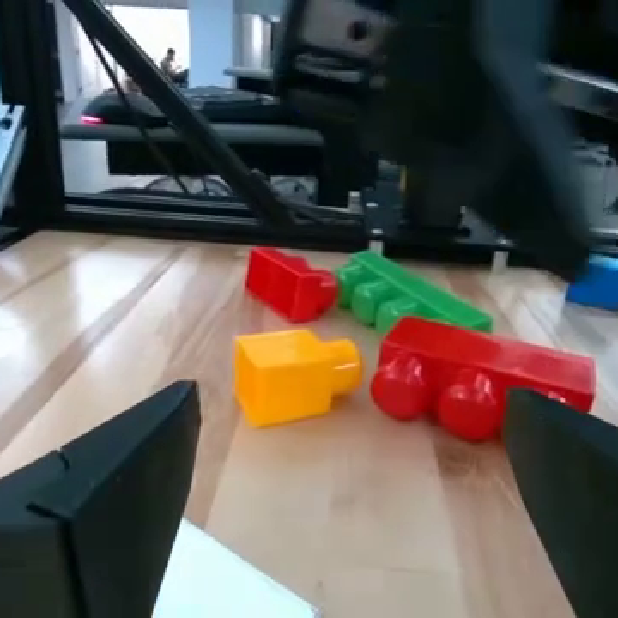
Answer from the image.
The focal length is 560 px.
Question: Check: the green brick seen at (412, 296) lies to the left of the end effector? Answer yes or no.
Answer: no

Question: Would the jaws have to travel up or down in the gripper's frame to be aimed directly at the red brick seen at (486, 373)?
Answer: down

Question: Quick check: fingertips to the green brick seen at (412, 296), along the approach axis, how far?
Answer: 0.216 m

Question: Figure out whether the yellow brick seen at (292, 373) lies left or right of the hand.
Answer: left

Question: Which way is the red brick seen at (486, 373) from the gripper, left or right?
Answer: right

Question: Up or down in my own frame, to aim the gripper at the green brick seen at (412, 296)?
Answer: down

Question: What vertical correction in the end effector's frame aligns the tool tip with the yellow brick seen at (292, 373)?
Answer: 0.056 m down

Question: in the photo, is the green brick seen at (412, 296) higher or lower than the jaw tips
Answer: higher

